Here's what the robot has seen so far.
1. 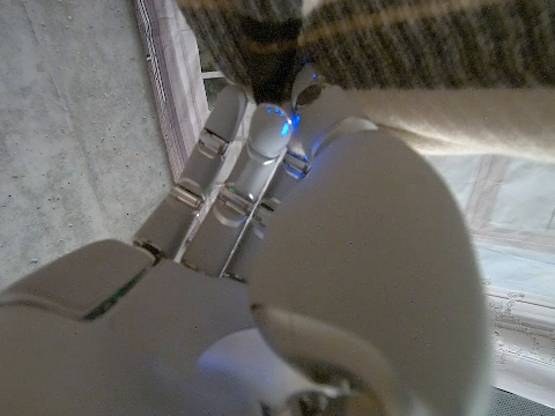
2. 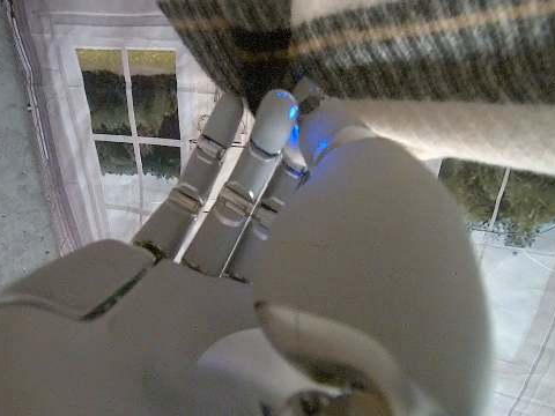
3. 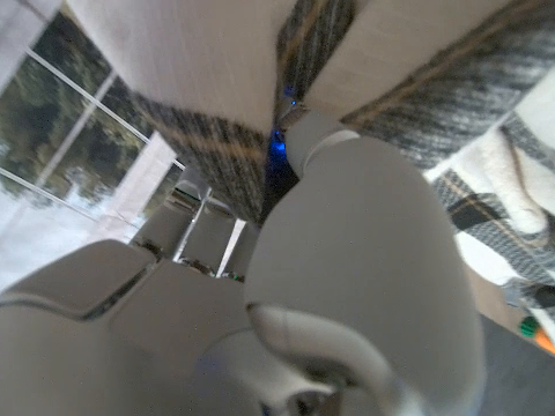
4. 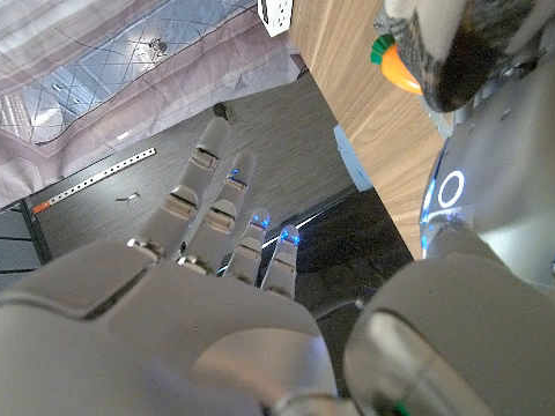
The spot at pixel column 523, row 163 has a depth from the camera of 12.4 cm.
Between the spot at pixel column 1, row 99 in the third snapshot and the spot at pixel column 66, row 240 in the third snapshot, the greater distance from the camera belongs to the spot at pixel column 66, row 240 in the third snapshot.
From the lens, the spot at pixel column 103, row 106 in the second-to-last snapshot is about 33.2 cm away.
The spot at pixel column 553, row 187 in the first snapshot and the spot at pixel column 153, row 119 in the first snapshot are 79.8 cm apart.
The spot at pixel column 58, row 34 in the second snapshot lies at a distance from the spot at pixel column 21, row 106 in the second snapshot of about 18.3 cm.
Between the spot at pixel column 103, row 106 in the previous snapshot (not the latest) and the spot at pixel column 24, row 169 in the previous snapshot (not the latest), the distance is 12.0 cm.
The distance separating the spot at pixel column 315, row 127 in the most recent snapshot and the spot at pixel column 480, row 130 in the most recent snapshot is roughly 173.0 cm.
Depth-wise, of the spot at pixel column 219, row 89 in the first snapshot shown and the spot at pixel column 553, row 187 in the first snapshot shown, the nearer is the spot at pixel column 553, row 187 in the first snapshot shown.
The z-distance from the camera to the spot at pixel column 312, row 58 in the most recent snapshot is 55.7 cm.
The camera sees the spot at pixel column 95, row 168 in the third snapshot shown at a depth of 34.1 cm.
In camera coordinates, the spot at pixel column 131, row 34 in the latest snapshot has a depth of 45.4 cm.
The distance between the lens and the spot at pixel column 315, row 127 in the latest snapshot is 181.7 cm.
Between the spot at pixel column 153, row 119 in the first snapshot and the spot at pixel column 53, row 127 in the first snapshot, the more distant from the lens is the spot at pixel column 153, row 119 in the first snapshot.
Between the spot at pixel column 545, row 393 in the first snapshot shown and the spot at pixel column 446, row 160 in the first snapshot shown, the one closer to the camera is the spot at pixel column 446, row 160 in the first snapshot shown.
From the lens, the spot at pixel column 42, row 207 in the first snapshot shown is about 42.5 cm away.
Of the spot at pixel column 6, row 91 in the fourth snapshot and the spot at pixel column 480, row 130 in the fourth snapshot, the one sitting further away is the spot at pixel column 6, row 91 in the fourth snapshot.
